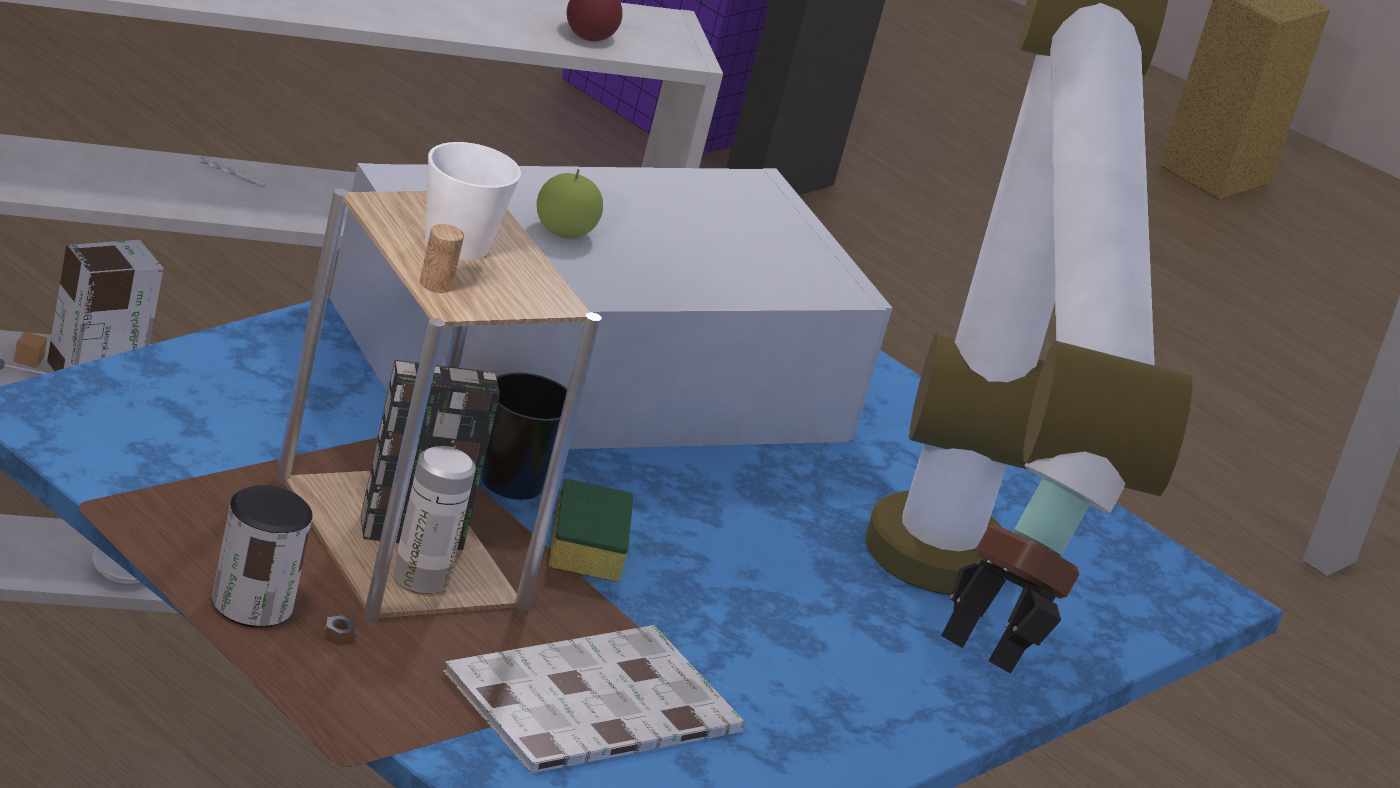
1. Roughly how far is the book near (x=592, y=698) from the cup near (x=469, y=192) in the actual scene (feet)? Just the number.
1.5
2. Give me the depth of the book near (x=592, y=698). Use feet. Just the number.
10.8
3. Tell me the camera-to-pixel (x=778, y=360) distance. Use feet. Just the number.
12.3
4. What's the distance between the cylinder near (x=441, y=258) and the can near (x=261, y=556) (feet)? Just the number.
1.0
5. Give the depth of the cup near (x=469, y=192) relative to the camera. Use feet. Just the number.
10.7
